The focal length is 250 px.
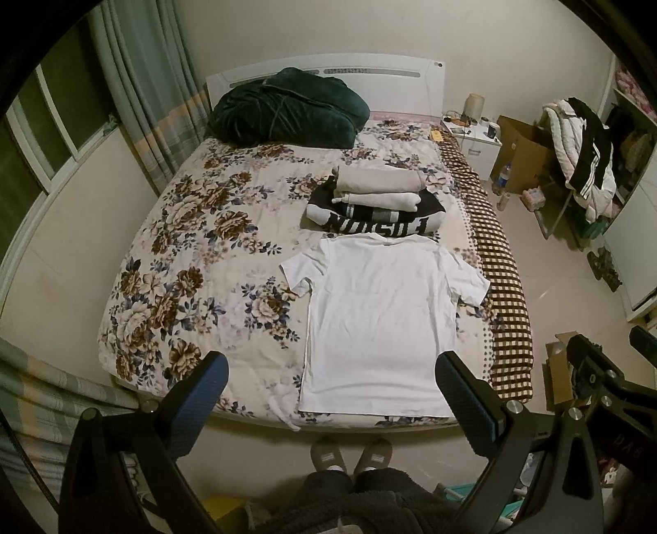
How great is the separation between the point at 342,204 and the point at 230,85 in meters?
1.617

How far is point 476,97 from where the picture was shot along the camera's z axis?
131.8cm

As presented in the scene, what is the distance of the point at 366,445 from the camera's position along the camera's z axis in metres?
0.890

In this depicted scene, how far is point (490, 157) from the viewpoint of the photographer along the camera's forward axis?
1491mm

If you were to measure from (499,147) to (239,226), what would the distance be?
1898 mm

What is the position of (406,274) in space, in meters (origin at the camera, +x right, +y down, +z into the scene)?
(0.258, -0.005, 0.781)

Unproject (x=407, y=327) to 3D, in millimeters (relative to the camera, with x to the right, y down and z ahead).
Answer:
(238, 152, 698)

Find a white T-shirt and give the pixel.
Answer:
[382,321]

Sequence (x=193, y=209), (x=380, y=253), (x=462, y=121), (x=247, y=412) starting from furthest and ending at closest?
(x=462, y=121) > (x=193, y=209) > (x=380, y=253) > (x=247, y=412)

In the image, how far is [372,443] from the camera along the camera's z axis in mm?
886

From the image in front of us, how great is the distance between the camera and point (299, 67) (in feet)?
4.467

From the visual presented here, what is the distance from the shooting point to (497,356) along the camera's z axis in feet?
2.052

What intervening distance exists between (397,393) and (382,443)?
46.2 centimetres

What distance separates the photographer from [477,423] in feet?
0.233

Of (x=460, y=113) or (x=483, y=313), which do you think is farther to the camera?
(x=460, y=113)

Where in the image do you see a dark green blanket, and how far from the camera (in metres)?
(283, 109), 1.182 metres

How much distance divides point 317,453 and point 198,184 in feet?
4.738

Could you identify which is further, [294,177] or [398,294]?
[294,177]

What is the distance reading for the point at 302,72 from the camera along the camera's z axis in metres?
1.250
